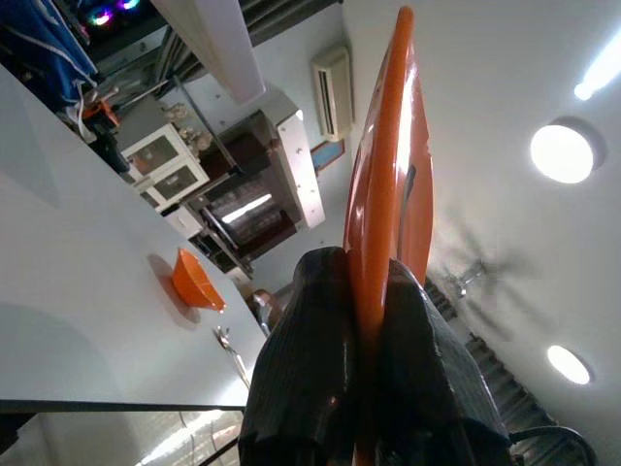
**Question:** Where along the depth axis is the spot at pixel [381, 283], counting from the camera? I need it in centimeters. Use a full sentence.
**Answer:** The estimated depth of the spot at pixel [381, 283] from the camera is 6.7cm.

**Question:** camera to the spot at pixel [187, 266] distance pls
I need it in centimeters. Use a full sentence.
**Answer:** The photo places the spot at pixel [187, 266] at a depth of 96.7cm.

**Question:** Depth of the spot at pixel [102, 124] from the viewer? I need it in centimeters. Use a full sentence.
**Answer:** The distance from the camera to the spot at pixel [102, 124] is 93.3cm.

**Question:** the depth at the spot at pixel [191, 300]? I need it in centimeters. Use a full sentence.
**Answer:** The distance between the lens and the spot at pixel [191, 300] is 86.0cm.

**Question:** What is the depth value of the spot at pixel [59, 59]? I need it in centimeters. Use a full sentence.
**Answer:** The distance between the camera and the spot at pixel [59, 59] comes out to 79.8cm.

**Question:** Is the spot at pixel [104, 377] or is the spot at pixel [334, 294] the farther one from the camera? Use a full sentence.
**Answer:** Depth comparison of the spot at pixel [104, 377] and the spot at pixel [334, 294]: the farther is the spot at pixel [104, 377].

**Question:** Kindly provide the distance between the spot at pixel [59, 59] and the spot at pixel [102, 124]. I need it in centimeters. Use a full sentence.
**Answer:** Measured in 3D, the distance from the spot at pixel [59, 59] to the spot at pixel [102, 124] is 16.7cm.

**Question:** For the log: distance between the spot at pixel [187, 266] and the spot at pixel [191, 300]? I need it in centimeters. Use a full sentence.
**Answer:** The distance separating the spot at pixel [187, 266] and the spot at pixel [191, 300] is roughly 13.3cm.

